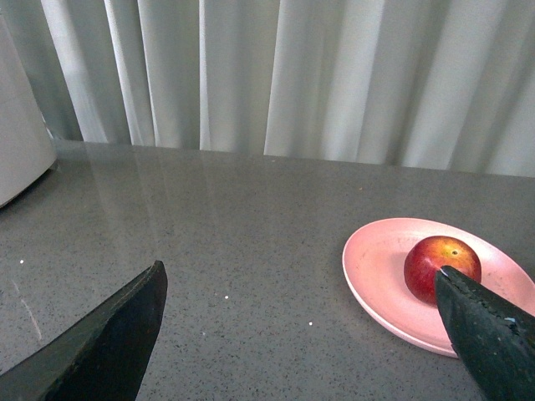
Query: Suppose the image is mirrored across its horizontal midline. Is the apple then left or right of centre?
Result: right
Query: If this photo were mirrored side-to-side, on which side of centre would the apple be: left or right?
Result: left
